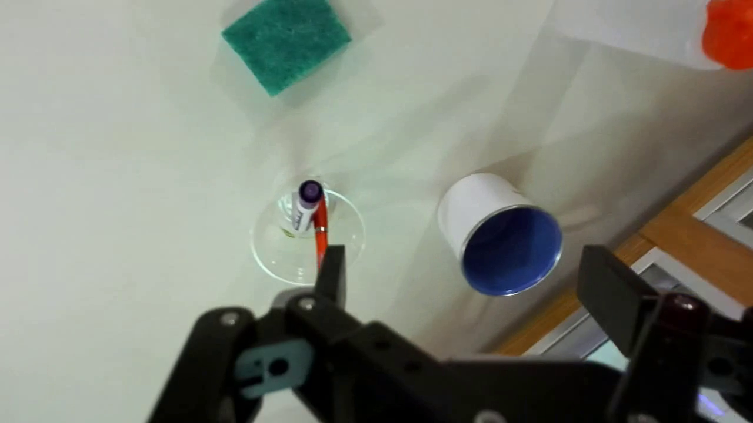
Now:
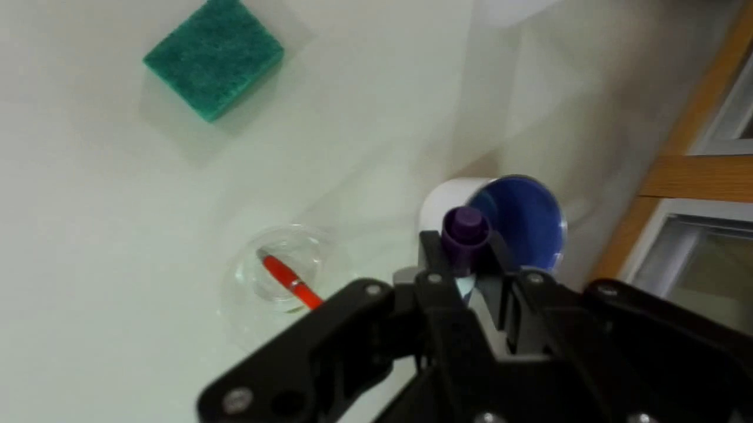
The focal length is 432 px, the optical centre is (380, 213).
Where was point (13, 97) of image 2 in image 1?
[105, 45]
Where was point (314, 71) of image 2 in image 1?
[376, 57]
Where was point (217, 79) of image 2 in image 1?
[286, 61]
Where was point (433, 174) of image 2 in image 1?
[463, 166]
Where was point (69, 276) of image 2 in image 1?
[144, 200]
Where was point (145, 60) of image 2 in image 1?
[223, 33]
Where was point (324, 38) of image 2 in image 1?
[393, 25]
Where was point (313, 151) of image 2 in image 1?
[359, 130]
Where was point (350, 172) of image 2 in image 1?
[388, 153]
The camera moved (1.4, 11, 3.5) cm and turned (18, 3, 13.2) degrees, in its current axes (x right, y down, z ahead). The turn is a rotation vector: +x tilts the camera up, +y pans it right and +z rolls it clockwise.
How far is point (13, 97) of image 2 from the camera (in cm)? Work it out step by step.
Match in image 1: (105, 45)
Lens distortion: small
Without the rotation = (105, 45) rotated by (-18, -3, -13.2) degrees = (70, 251)
Parallax in y = 251 − 97 = 154 px
Pixels from centre = 251 − 213 = 38 px
Depth = (focal length × move down − pixels from centre × move ahead) / parallax = (432 × 11 − 38 × 3.5) / 154 = (4752 − 133) / 154 = 4619 / 154 = 30.0 cm
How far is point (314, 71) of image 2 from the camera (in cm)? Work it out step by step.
Match in image 1: (376, 57)
Lens distortion: small
Without the rotation = (376, 57) rotated by (-18, -3, -13.2) degrees = (336, 205)
Parallax in y = 205 − 71 = 134 px
Pixels from centre = 205 − 213 = -8 px
Depth = (focal length × move down − pixels from centre × move ahead) / parallax = (432 × 11 − (-8) × 3.5) / 134 = (4752 − (-28)) / 134 = 4780 / 134 = 35.7 cm
